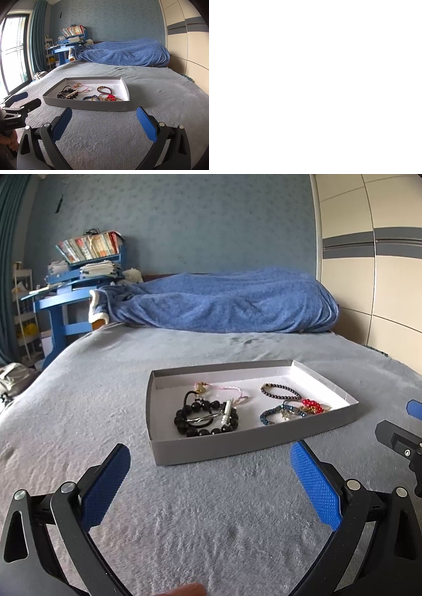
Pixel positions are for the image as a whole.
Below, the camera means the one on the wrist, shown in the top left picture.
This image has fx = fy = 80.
Q: Where along the depth axis is the blue blanket seen at column 124, row 53, counting from the camera?
1) 35.2cm
2) 91.5cm
3) 56.7cm
A: 2
Q: Where along the depth axis is the spot at column 96, row 20, counting from the camera?
1) 141.1cm
2) 1442.4cm
3) 306.2cm
4) 664.6cm
A: 1
Q: Where along the depth axis is the spot at column 61, row 75, counting from the camera?
1) 56.6cm
2) 121.9cm
A: 1
Q: Where along the depth axis is the shallow grey tray seen at column 88, row 104, counting from the camera?
1) 44.1cm
2) 14.6cm
3) 30.5cm
4) 21.1cm
A: 4
Q: Where along the depth axis is the spot at column 163, row 120, counting from the camera?
1) 9.9cm
2) 41.2cm
3) 25.7cm
4) 16.0cm
A: 4
